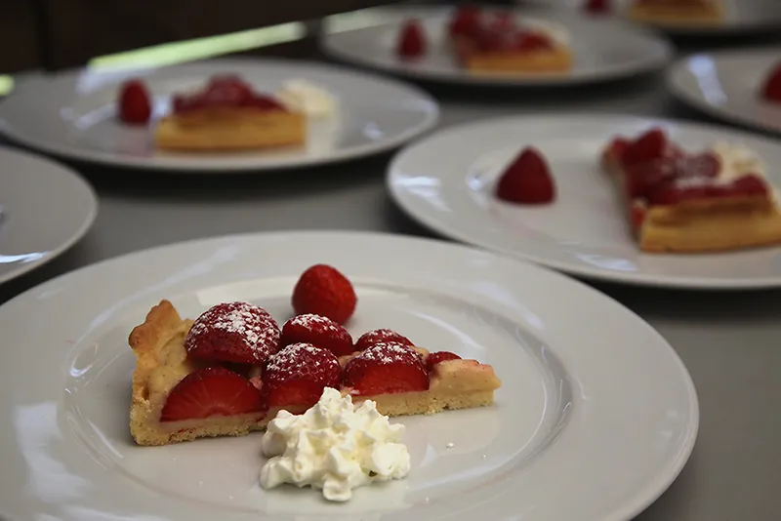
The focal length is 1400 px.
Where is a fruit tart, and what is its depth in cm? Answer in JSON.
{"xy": [280, 371], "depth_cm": 48.1}
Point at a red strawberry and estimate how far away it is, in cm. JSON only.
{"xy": [212, 396], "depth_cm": 47.4}
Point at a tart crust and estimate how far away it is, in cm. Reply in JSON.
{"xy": [175, 368], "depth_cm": 49.0}
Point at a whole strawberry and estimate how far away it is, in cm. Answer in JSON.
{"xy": [324, 294], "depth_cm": 52.9}
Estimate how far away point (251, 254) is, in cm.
57.4
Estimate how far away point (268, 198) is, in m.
0.68
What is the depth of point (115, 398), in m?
0.49
